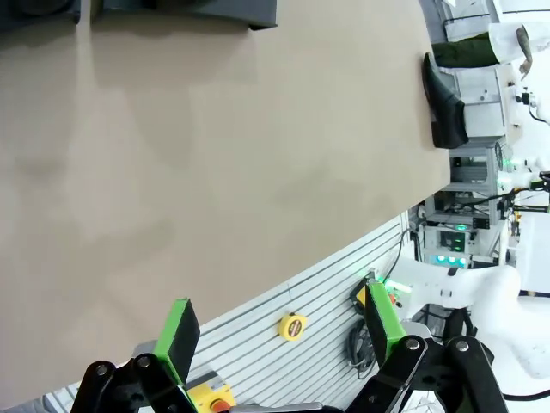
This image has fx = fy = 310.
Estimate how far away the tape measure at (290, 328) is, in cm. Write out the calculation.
Real span ~ 6.0 cm
Opposite edges: (287, 340), (295, 314)
Apparent span = sqrt((295 - 287)**2 + (340 - 314)**2) = 27 px
Distance from the camera = focal length * real span / apparent span = 310 * 6.0 / 27 = 68.9 cm
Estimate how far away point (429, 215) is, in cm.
256.4
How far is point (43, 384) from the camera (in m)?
0.246
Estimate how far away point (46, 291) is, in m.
0.258
